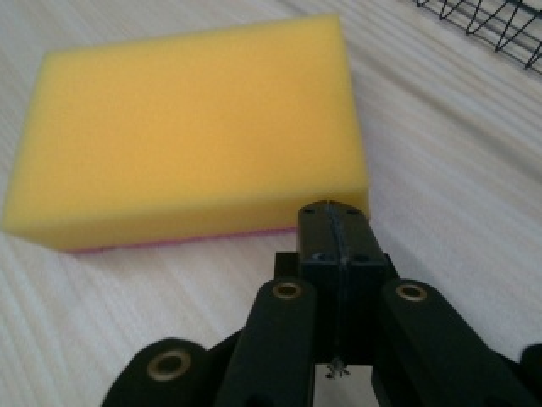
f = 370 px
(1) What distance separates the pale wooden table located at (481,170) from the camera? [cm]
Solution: around 12.5 cm
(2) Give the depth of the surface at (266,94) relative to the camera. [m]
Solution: around 0.116 m
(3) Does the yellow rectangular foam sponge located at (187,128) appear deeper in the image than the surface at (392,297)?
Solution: yes
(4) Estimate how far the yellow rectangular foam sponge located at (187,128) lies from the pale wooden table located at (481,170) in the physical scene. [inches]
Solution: around 4.0 in
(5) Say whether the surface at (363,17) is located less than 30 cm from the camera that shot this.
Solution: yes
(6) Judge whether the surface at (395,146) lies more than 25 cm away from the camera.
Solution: no
